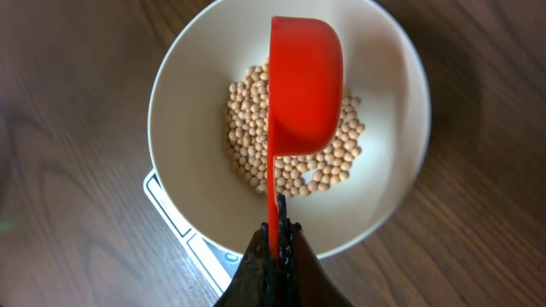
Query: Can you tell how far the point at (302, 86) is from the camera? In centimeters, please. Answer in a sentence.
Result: Its depth is about 10.5 centimeters.
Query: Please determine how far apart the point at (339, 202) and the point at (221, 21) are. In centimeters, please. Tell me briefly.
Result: Close to 14.6 centimeters.
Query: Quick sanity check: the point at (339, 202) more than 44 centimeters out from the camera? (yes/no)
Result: no
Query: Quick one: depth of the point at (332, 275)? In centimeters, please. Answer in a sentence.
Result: It's about 24.5 centimeters away.
